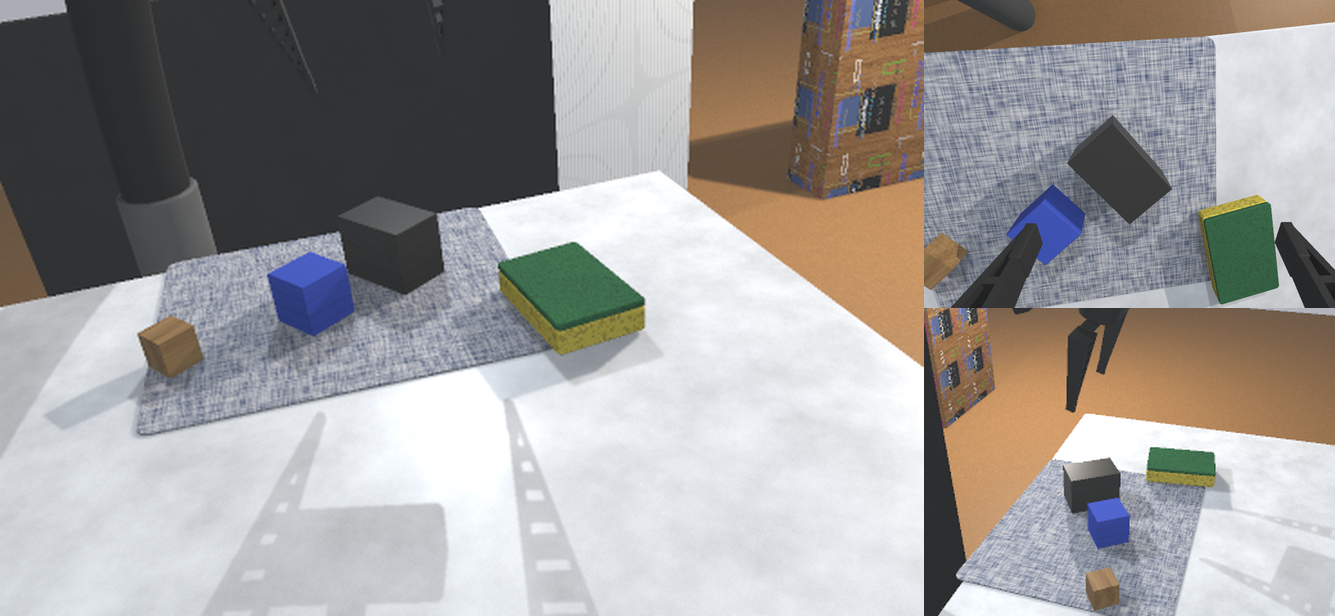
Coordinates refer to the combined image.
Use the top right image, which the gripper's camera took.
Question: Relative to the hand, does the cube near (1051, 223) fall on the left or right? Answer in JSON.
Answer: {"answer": "left"}

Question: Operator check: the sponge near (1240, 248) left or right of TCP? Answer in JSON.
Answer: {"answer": "right"}

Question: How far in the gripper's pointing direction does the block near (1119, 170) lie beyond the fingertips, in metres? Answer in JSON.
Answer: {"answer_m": 0.109}

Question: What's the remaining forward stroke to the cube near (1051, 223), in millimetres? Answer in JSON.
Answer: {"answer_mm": 98}

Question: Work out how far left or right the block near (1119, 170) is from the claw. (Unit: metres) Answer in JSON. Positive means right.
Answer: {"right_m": -0.031}

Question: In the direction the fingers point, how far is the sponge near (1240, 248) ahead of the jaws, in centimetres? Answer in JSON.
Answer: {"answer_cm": 12.7}

